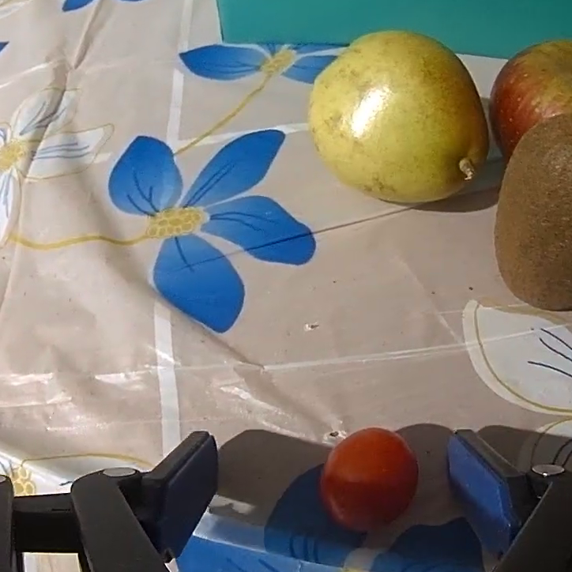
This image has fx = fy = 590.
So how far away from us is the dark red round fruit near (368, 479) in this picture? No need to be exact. I'd say 14 centimetres.
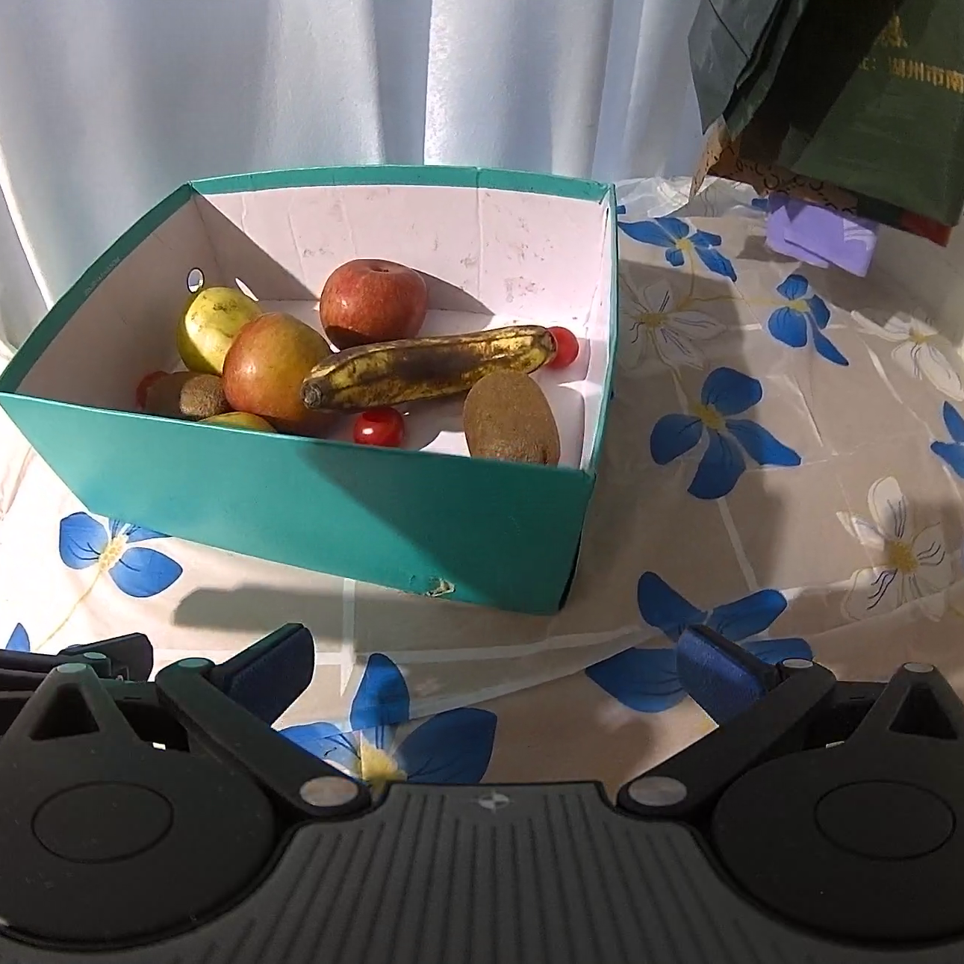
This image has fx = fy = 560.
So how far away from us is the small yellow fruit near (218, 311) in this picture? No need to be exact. I'd say 29 centimetres.
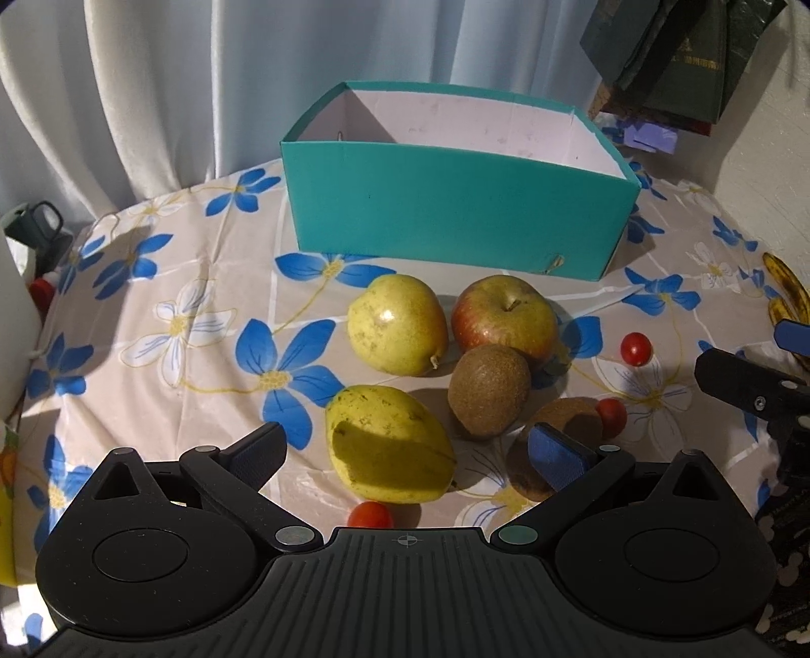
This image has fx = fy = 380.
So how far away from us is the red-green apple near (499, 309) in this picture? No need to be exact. I'd say 22 centimetres.
